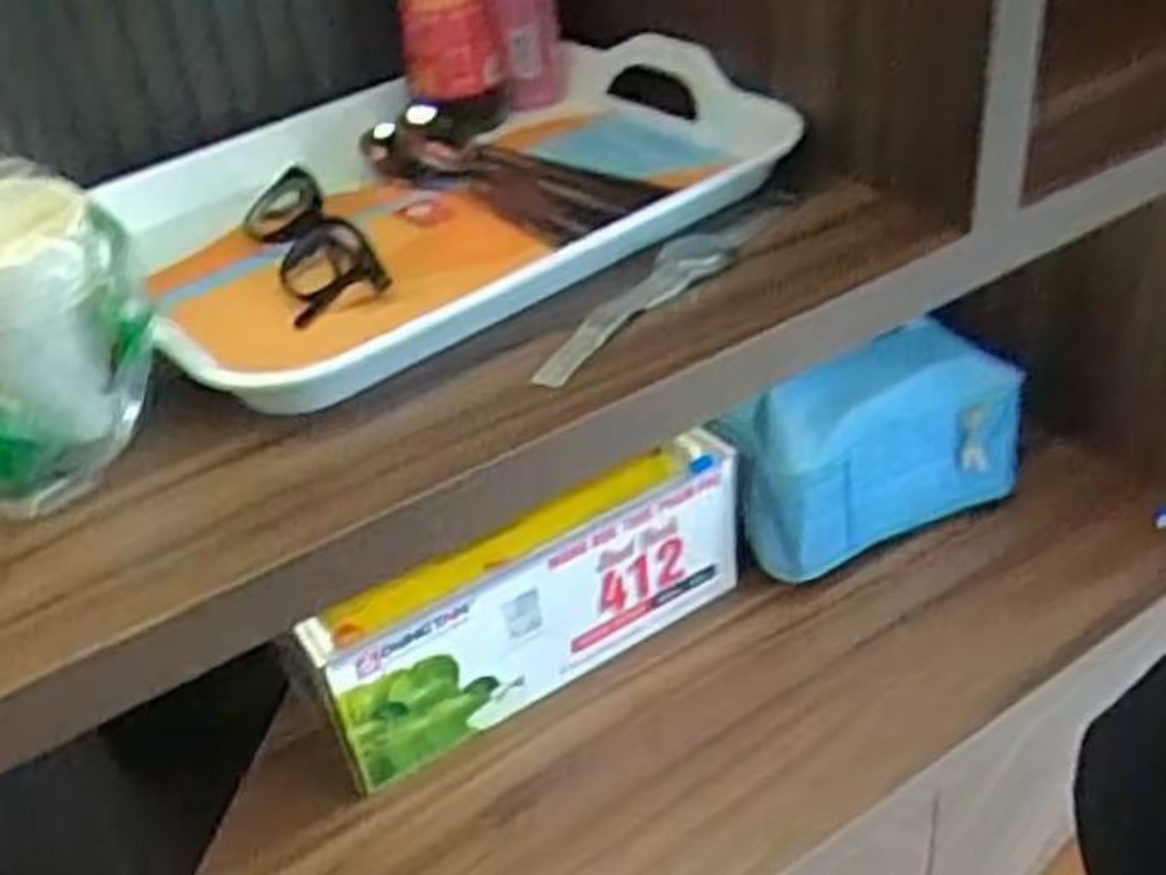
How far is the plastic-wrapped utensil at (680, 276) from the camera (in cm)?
59.4
